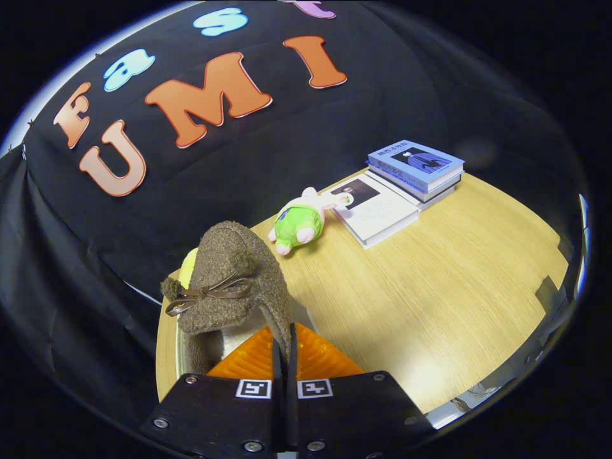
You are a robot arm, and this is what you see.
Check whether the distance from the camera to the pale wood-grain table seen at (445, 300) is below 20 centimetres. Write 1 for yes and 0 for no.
0
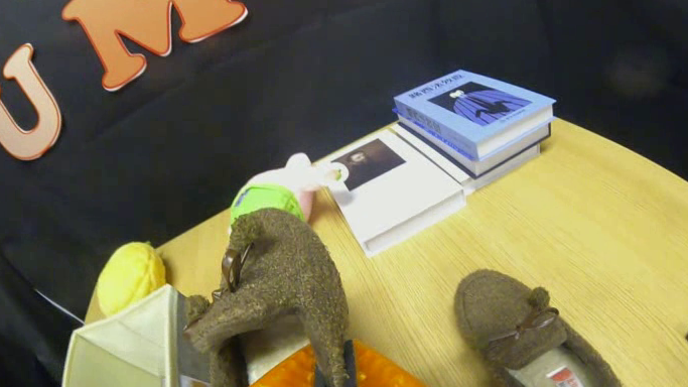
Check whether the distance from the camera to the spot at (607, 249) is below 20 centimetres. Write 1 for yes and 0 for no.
0
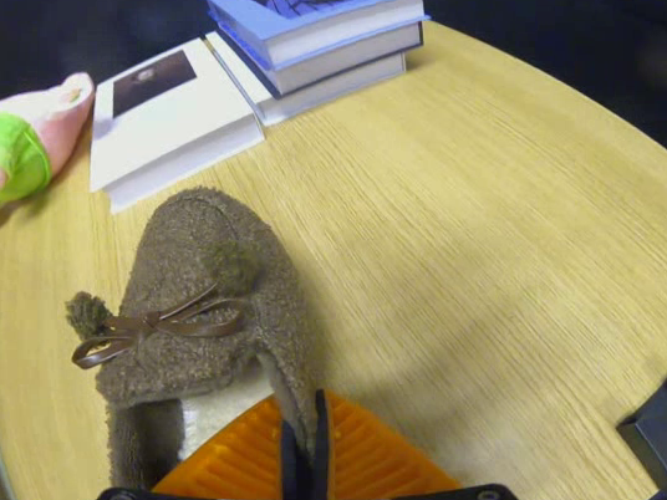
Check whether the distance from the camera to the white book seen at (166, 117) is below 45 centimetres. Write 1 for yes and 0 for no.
1
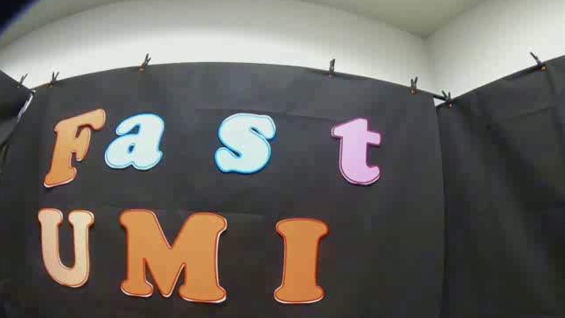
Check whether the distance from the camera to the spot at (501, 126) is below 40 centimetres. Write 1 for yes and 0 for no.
0
